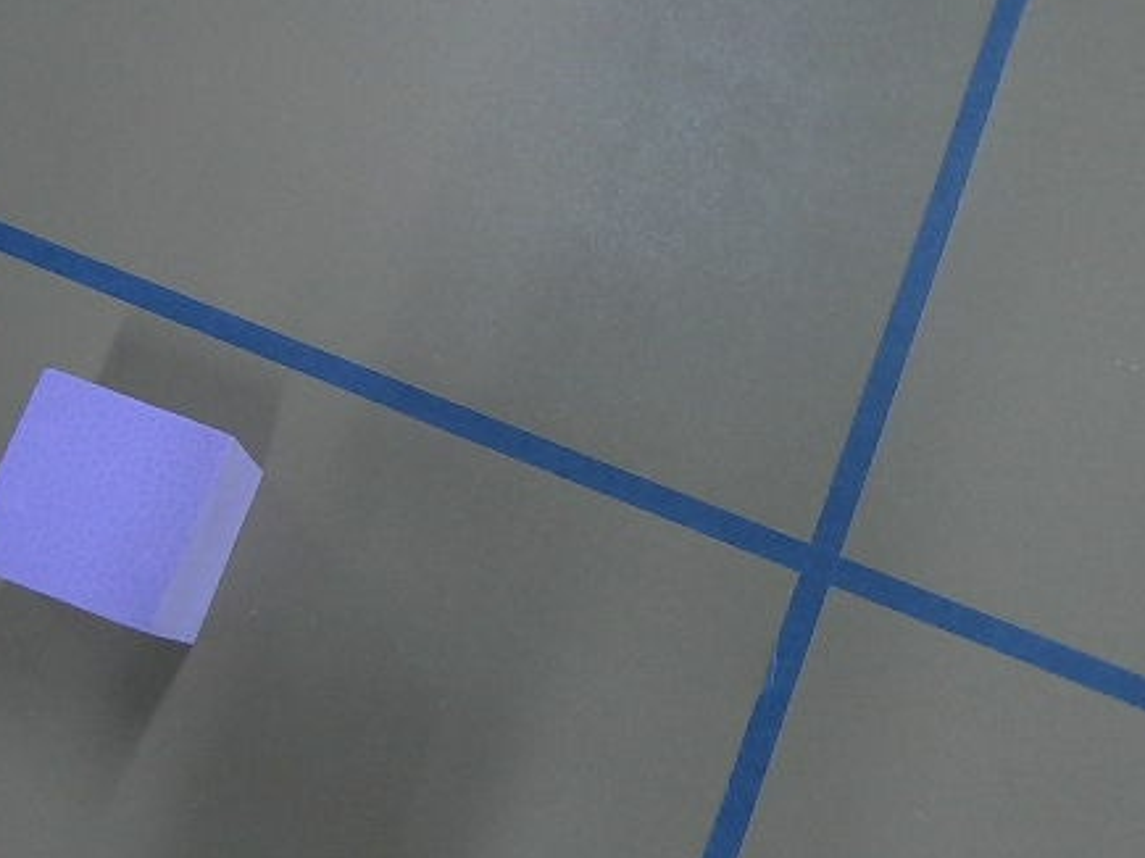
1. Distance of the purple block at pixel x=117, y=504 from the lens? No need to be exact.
It's about 35 centimeters away.
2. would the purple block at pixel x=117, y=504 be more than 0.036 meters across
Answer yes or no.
Yes.
